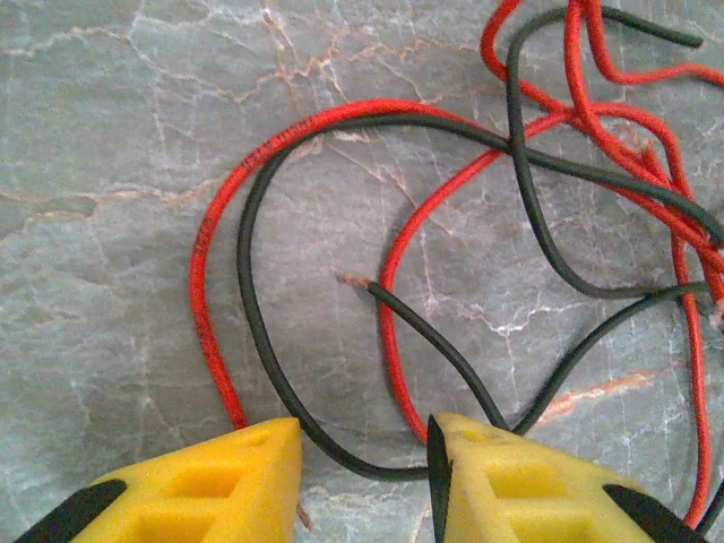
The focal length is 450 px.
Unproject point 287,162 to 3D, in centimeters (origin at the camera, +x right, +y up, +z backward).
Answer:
(-1.7, 2.7, -10.8)

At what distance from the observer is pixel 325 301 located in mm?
111

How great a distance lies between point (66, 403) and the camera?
0.09 meters

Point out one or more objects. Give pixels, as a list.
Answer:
- cables [200,284]

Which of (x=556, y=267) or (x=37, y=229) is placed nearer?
(x=37, y=229)

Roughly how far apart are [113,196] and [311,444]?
73 millimetres

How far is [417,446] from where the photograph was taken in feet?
0.39

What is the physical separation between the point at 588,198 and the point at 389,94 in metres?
0.07

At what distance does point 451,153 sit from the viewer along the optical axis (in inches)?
4.84

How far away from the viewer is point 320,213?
4.34 inches

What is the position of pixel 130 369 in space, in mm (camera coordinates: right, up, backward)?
(-49, -21, -96)

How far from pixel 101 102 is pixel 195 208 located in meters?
0.03

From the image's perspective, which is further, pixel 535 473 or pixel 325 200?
pixel 325 200

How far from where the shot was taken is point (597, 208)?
141 millimetres

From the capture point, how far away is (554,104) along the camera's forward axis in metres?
0.13

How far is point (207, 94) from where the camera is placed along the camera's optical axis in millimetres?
101

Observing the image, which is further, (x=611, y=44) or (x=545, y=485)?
(x=611, y=44)

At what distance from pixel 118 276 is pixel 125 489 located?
0.156 feet
